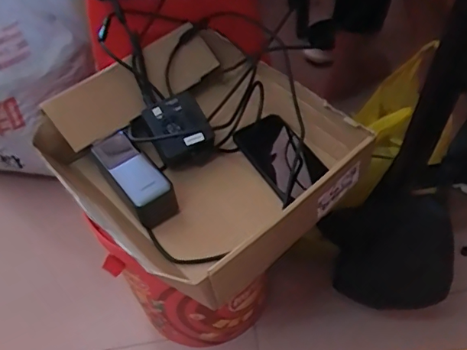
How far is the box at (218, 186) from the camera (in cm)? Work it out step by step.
Opposite edges: (81, 82), (268, 269)
True span ≈ 35.8 cm
Apparent span = sqrt((268 - 81)^2 + (269 - 82)^2) = 264 px
Focal length ≈ 500 px
Depth = focal length * true span / apparent span = 500 * 35.8 / 264 = 67.8 cm
